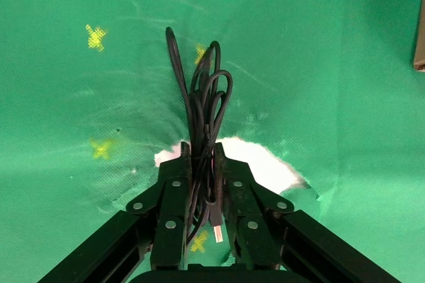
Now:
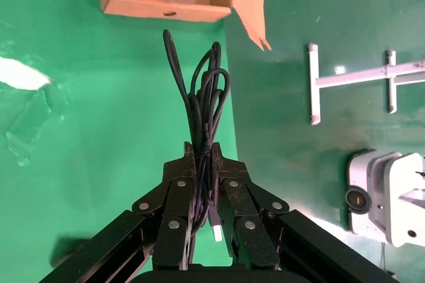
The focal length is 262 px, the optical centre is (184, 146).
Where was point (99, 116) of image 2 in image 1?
[365, 252]
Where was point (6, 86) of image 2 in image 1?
hidden
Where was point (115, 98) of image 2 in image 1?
[398, 223]
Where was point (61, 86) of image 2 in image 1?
[321, 197]
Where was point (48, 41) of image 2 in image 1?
[318, 120]
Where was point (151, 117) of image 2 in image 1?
out of view
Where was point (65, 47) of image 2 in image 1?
[342, 130]
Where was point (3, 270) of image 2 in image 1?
out of view
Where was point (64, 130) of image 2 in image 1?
hidden
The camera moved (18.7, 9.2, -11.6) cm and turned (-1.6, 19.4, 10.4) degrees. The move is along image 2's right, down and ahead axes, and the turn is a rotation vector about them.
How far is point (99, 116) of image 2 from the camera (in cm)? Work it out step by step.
Match in image 1: (365, 252)
Lens distortion: small
Without the rotation = (365, 252) rotated by (1.6, -19.4, -10.4) degrees = (267, 206)
Shift in x = 267 - 99 = 168 px
Pixels from centre = 267 - 184 = 83 px
Depth = (focal length × move right - pixels from centre × move ahead) / shift = (262 × 18.7 - 83 × (-11.6)) / 168 = (4899.4 - (-962.8)) / 168 = 5862.2 / 168 = 34.9 cm
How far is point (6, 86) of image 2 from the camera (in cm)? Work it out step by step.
Match in image 1: hidden, so can't triangulate
Depth ≈ 29.6 cm
